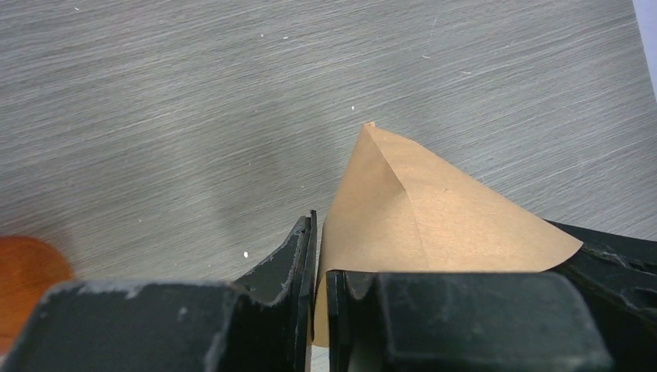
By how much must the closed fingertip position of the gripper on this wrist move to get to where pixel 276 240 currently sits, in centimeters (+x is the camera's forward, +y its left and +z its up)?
(16.8, 4.6, -3.3)

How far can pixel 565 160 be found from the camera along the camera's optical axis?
15.06 inches

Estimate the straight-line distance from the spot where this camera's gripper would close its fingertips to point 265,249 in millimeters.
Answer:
180

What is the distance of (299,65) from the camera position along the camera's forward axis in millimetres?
319

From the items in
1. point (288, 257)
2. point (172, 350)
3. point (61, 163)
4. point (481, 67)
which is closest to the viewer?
point (172, 350)

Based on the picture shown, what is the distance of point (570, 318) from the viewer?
3.2cm

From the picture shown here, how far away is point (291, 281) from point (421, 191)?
0.066 m

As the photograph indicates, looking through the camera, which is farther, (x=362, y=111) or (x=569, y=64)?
(x=569, y=64)

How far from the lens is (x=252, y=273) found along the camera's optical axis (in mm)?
86

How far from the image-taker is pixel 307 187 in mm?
323

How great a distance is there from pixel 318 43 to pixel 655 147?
17.01 inches

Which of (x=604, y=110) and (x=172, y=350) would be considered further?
(x=604, y=110)

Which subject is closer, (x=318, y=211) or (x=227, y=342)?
(x=227, y=342)

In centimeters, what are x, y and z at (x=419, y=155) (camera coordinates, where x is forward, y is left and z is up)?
(15.3, -4.2, 1.4)

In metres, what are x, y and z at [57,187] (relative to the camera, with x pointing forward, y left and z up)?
(0.279, 0.229, 0.000)

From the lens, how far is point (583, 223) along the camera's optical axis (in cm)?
38.9

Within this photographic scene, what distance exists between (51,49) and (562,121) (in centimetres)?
51.3

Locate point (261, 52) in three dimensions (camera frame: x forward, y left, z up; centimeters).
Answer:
(31.2, 6.3, 12.6)

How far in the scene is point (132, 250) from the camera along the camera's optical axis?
292mm

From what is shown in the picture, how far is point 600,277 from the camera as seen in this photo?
4.28 inches

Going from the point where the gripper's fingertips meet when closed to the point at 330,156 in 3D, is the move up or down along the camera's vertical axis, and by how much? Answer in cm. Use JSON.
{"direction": "up", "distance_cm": 4.8}

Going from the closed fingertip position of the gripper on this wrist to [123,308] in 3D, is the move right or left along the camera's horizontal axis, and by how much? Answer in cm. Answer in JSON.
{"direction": "left", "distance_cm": 1.7}

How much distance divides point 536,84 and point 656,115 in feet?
0.577

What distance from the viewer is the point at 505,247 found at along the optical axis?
0.111 metres

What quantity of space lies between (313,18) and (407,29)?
0.098 meters

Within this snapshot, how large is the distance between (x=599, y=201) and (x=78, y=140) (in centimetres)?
54.9

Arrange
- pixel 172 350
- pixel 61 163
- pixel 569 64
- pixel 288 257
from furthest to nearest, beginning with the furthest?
1. pixel 569 64
2. pixel 61 163
3. pixel 288 257
4. pixel 172 350
